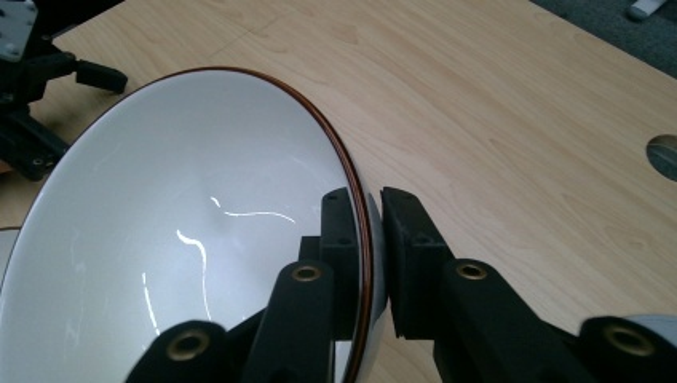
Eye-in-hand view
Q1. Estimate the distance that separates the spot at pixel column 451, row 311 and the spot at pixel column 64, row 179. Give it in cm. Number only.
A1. 15.6

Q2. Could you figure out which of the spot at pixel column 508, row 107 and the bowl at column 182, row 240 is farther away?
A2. spot at pixel column 508, row 107

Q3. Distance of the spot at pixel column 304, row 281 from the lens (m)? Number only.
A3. 0.066

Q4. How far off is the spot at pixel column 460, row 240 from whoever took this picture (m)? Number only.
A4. 0.276

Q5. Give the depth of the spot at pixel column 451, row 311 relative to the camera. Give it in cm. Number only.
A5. 6.4

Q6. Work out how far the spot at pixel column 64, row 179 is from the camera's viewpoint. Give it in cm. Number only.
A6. 14.1

